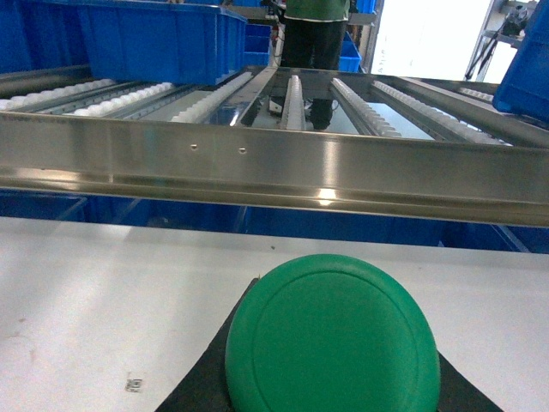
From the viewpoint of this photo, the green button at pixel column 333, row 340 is 2.5 inches away.
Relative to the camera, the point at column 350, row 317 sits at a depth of 2.6 inches.
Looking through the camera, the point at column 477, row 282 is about 17.7 inches away.
